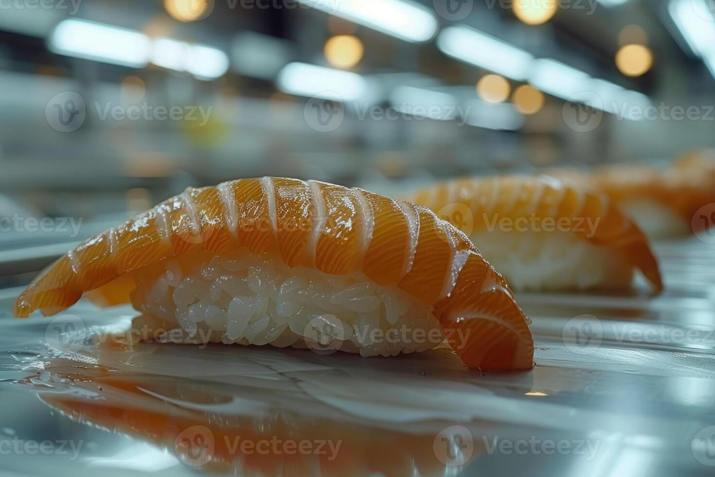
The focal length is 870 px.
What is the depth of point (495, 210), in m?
0.202
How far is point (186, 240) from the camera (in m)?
0.137
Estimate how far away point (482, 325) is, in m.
0.128
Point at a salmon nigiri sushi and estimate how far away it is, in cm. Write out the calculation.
Location: (296, 274)
Edge pixels: (53, 263), (511, 295)
Span in the image = √((511 - 53)² + (295 - 263)²) = 459 px
Real span ≈ 7.2 cm
Distance from the camera = focal length · real span / span in the image = 870 · 7.2 / 459 = 13.6 cm
